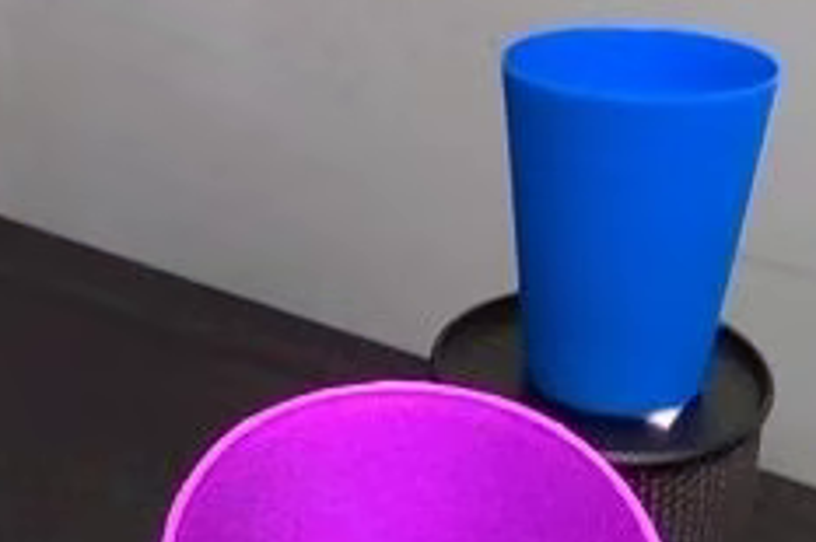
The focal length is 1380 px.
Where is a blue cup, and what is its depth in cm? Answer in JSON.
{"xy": [635, 120], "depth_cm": 29.5}
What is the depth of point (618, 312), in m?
0.318
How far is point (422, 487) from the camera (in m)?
0.164
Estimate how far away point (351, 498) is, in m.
0.164
